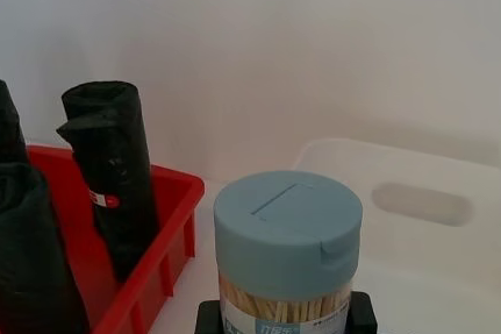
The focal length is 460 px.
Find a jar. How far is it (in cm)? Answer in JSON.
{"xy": [287, 226], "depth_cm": 13.0}
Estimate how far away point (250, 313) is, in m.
0.137
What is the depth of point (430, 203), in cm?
36.4
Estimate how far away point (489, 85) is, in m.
0.368
